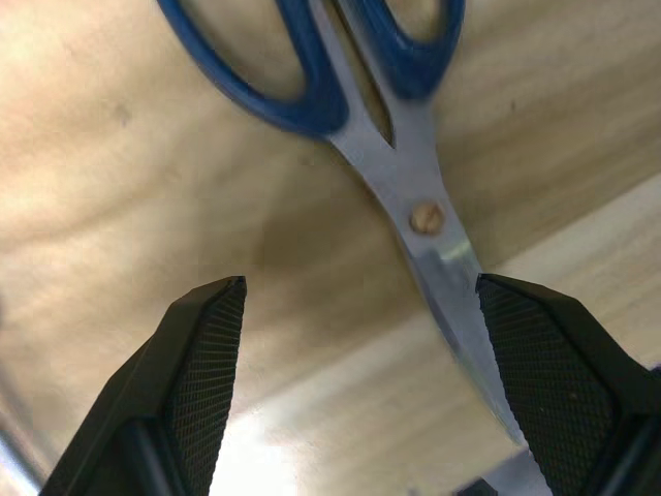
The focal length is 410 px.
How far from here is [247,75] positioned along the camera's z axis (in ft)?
0.34

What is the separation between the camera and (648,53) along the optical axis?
125mm

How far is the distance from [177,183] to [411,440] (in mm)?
105

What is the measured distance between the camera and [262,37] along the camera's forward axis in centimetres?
10.2

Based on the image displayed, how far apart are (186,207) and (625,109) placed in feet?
0.45

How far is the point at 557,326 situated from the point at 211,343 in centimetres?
6.4

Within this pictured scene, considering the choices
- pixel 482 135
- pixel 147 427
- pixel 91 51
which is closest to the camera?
pixel 147 427

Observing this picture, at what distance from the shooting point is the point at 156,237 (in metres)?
0.11

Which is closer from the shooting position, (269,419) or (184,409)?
(184,409)

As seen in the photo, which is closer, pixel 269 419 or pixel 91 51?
pixel 91 51

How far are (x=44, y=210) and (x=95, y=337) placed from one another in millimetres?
35

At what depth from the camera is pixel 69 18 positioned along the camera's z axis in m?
0.09

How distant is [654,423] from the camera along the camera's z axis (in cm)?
5.6

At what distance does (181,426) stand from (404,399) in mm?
82

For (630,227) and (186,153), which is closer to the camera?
(186,153)

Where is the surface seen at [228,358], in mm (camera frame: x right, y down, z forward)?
(-22, 24, 89)

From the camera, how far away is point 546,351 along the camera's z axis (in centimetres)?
7.4

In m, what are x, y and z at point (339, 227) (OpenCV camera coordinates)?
(0.002, -0.006, 0.114)

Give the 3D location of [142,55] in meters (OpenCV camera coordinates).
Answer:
(-0.046, -0.048, 0.098)

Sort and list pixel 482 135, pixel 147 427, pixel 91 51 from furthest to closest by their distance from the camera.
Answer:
pixel 482 135, pixel 91 51, pixel 147 427

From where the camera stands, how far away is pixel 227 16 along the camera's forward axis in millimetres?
99

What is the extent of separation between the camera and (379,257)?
0.383 ft

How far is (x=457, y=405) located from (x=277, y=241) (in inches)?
3.06
